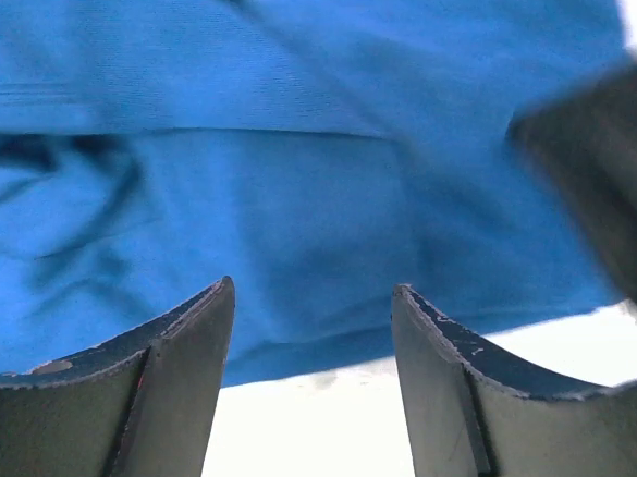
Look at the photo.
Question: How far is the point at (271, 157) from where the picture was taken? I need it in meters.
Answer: 0.196 m.

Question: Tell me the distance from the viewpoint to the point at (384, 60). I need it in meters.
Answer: 0.202 m.

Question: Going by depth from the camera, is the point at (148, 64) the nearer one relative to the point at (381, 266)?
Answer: Yes.

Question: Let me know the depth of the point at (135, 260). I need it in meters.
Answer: 0.204 m.

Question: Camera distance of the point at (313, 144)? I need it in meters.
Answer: 0.197 m.

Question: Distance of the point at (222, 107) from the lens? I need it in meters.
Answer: 0.177 m.

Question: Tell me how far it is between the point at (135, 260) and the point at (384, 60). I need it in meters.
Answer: 0.152 m.

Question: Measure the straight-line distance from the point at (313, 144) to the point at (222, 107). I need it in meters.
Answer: 0.043 m.

